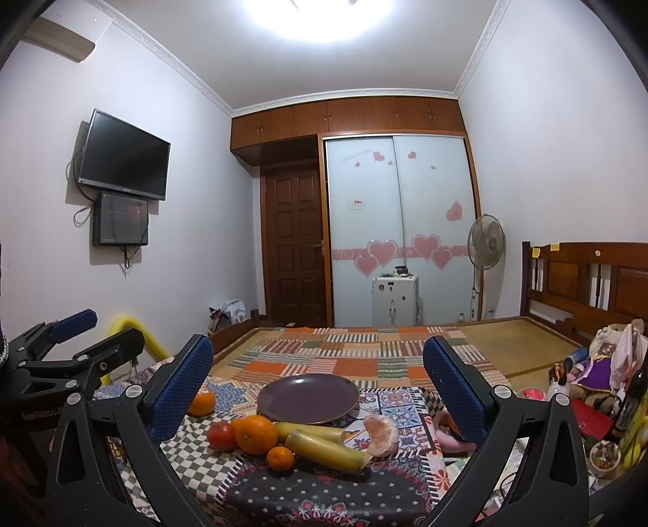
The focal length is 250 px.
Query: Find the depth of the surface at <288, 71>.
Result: I'd say 179.1 cm.
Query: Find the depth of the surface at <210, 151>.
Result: I'd say 210.8 cm.
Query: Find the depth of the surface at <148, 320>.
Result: I'd say 134.7 cm.
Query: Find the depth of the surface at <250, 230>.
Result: I'd say 302.2 cm.
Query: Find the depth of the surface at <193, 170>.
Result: I'd say 187.6 cm.
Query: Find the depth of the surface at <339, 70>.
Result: I'd say 180.6 cm.
